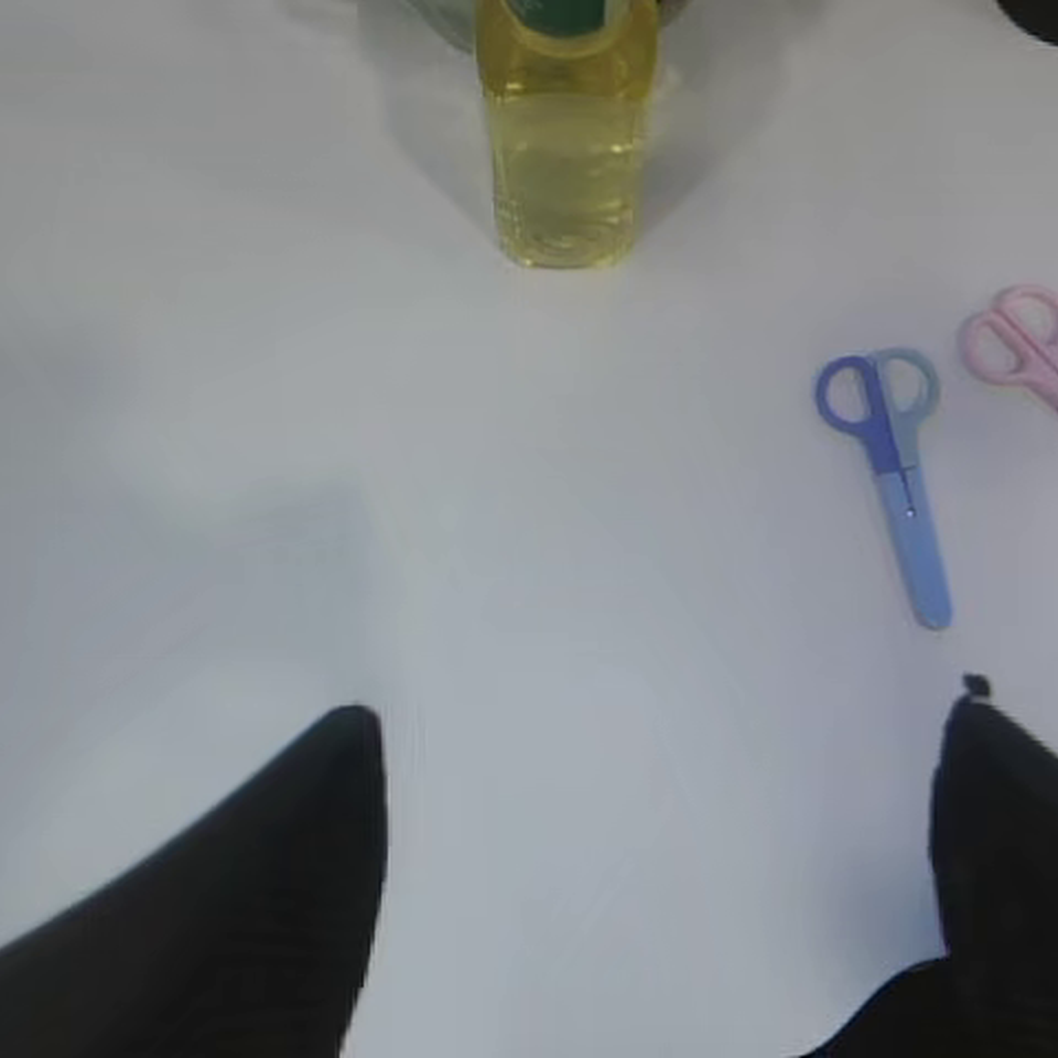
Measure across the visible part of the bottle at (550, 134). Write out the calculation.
Physical span ~ 5.4 cm
Edges: (490, 134), (644, 134)
Span in pixels = 644 - 490 = 154 px
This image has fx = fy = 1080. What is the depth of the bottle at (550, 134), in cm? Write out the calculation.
Depth = focal length * physical span / span in pixels = 1080 * 5.4 / 154 = 37.9 cm
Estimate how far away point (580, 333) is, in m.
0.47
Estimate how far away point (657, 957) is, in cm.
41.2
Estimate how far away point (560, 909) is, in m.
0.41
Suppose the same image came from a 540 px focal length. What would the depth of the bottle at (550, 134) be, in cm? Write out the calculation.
Depth = focal length * physical span / span in pixels = 540 * 5.4 / 154 = 18.9 cm
